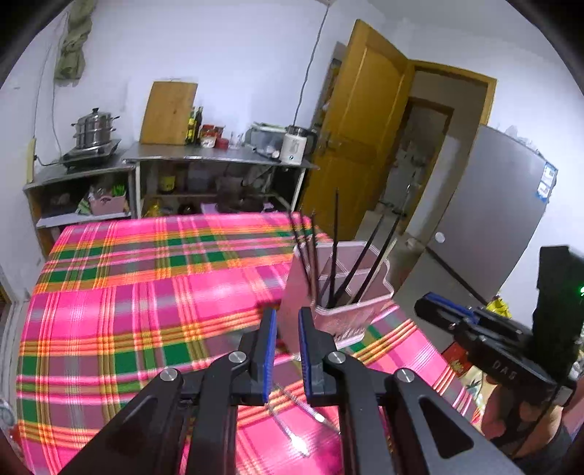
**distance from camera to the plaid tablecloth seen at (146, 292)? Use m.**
The z-distance from the camera to the plaid tablecloth seen at (146, 292) is 0.325 metres.

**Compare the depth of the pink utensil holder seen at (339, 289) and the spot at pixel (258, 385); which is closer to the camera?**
Weighing the pink utensil holder seen at (339, 289) against the spot at pixel (258, 385) for camera distance, the nearer is the spot at pixel (258, 385).

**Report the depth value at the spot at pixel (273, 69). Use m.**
The z-distance from the camera to the spot at pixel (273, 69) is 1.221 metres.

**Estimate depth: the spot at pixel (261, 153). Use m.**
Seen from the camera, the spot at pixel (261, 153) lies at a depth of 1.374 metres.

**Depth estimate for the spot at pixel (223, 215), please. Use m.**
From the look of it, the spot at pixel (223, 215) is 0.616 metres from the camera.

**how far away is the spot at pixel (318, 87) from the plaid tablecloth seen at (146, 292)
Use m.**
The plaid tablecloth seen at (146, 292) and the spot at pixel (318, 87) are 1.891 metres apart.

